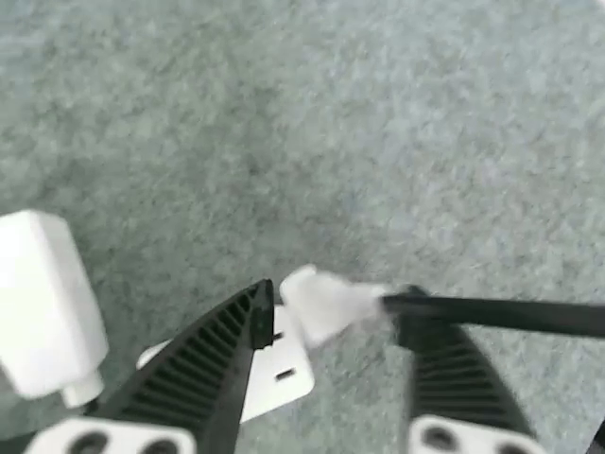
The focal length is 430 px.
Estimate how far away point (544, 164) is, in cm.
20.0
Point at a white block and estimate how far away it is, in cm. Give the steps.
Location: (47, 303)
Edge pixels: (54, 215), (54, 392)
Apparent span = 392 - 215 = 177 px
True span ~ 5.2 cm
Depth = focal length * true span / apparent span = 430 * 5.2 / 177 = 12.6 cm
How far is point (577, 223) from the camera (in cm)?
20.0
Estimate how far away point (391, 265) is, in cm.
17.5
